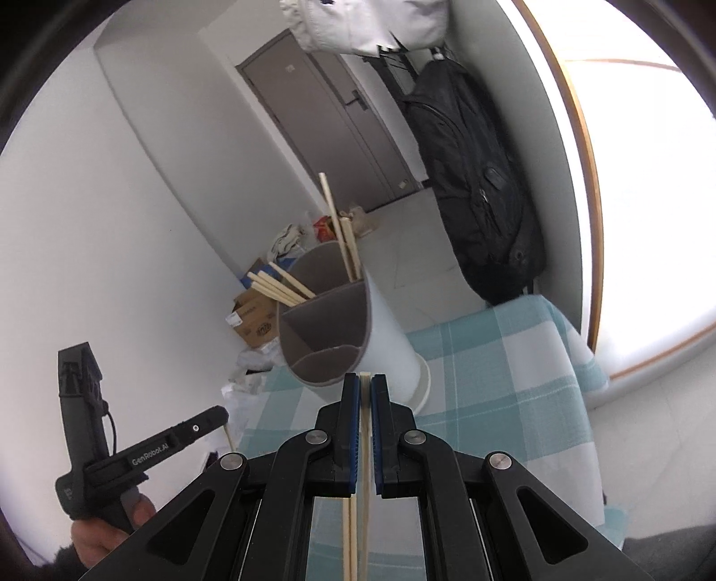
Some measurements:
- How far off is the spot at pixel (303, 189) from whoever took this picture?
A: 4.0 meters
B: 2.3 meters
C: 1.3 meters
- B
- The spot at pixel (394, 346) or the spot at pixel (279, 117): which one is nearer the camera?
A: the spot at pixel (279, 117)
B: the spot at pixel (394, 346)
- B
- Camera-wise, the spot at pixel (387, 183) or the spot at pixel (461, 249), which is closer?
A: the spot at pixel (387, 183)
B: the spot at pixel (461, 249)
- B
- what's the real distance the spot at pixel (230, 260) to the spot at pixel (303, 189)
A: 1.2 meters
B: 0.4 meters
C: 0.7 meters
- A
